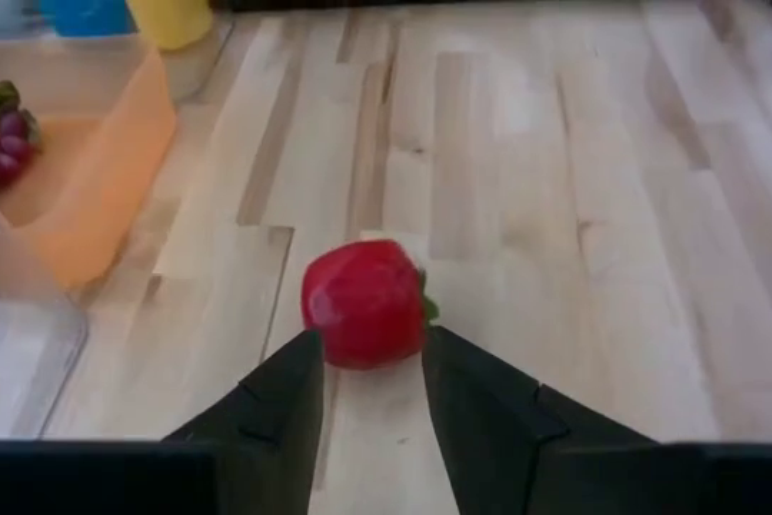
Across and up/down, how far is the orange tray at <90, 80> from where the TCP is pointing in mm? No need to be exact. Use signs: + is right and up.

[-211, 66]

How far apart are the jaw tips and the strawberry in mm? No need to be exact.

94

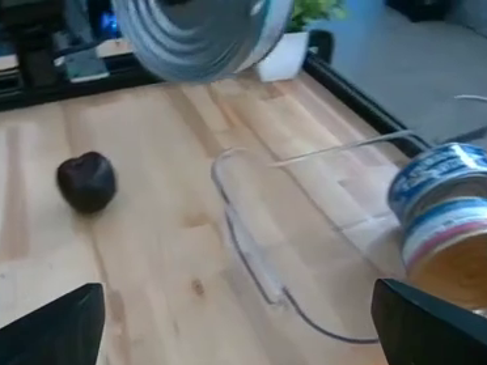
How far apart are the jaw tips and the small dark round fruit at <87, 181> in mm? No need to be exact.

306

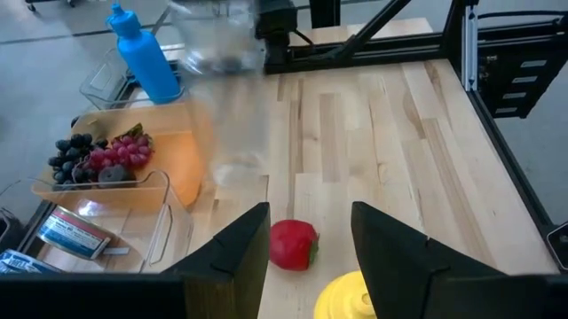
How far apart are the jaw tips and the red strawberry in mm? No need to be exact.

249

